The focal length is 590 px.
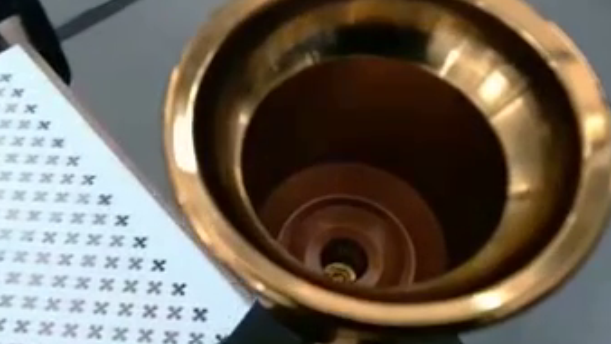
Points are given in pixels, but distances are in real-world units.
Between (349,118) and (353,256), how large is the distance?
0.073 ft

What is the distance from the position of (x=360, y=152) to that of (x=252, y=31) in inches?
1.15

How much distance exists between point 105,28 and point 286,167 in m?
1.88

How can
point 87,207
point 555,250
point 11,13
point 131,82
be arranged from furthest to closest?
point 131,82 > point 11,13 > point 87,207 > point 555,250

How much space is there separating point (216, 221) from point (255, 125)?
0.03 meters

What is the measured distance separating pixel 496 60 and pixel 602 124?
17 mm

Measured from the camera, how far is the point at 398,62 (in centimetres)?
8.9

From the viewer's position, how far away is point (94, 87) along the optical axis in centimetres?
166.6

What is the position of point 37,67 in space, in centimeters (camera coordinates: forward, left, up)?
(33.4, 15.7, 6.1)

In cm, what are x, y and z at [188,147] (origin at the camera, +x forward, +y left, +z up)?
(6.7, 1.3, 0.3)

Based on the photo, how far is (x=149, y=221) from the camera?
10.90 inches

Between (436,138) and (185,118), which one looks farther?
(436,138)

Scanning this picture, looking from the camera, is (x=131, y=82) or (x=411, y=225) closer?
(x=411, y=225)

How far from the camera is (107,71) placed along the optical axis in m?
1.70

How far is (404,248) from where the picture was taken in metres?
0.10

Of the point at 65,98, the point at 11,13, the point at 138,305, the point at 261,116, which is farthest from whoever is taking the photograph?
the point at 11,13

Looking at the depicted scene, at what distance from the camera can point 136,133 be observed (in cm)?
157.4

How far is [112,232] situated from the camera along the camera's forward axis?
0.897 ft

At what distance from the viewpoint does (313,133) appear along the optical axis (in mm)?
94

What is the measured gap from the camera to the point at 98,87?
1666mm

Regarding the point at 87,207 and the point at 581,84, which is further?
the point at 87,207

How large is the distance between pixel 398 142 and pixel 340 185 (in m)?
0.01

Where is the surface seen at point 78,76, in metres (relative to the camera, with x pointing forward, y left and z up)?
(1.693, 0.669, 0.279)
